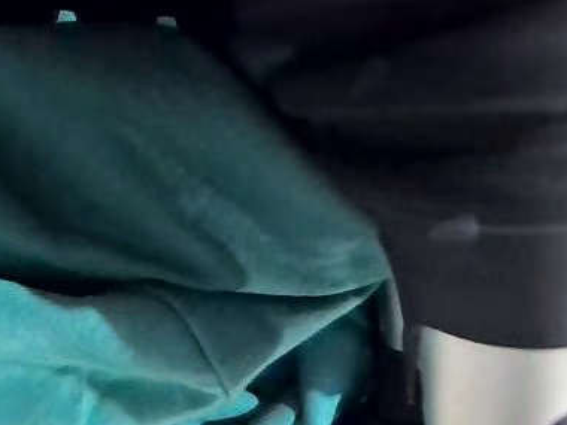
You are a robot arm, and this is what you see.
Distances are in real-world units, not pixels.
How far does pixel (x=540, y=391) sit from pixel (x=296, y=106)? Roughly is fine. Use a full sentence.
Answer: Measured point to point, pixel (x=296, y=106) and pixel (x=540, y=391) are 8 centimeters apart.
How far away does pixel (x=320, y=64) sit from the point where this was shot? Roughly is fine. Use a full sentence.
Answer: The distance between the camera and pixel (x=320, y=64) comes out to 8 centimeters.
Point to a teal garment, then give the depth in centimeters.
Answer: (x=32, y=346), 8 centimeters
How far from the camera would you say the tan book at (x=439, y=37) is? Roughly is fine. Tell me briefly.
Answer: I don't see a tan book.
